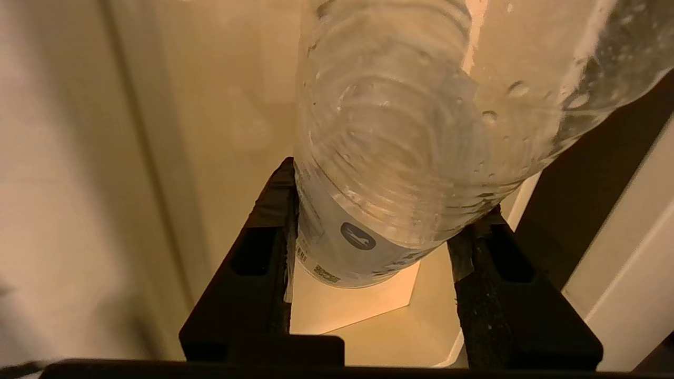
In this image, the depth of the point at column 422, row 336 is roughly 12.8 in.
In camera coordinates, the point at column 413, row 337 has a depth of 12.8 in.
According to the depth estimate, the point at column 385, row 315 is 13.2 in from the camera.
